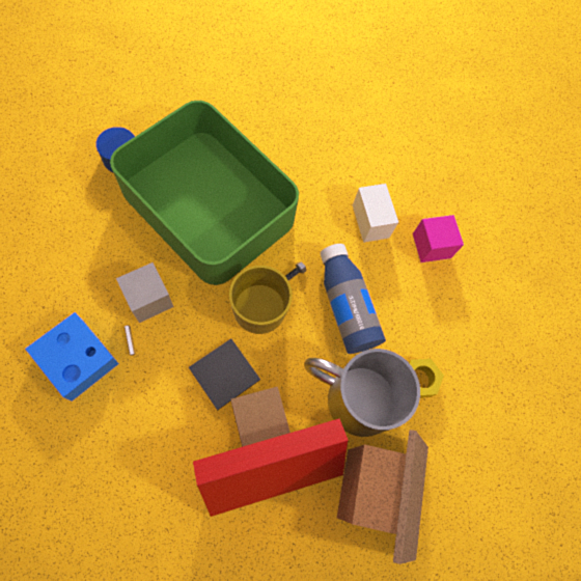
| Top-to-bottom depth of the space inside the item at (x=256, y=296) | 0.044 m |
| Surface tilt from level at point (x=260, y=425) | 0 deg |
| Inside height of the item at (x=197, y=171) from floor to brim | 0.056 m |
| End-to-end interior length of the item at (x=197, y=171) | 0.176 m |
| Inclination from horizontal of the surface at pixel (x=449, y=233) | 0 deg |
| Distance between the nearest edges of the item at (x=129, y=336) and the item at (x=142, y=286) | 0.010 m |
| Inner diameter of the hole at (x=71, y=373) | 0.018 m |
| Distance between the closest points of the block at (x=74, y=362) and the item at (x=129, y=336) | 0.014 m |
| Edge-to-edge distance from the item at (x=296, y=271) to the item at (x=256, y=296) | 0.011 m |
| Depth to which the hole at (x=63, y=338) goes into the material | 0.004 m |
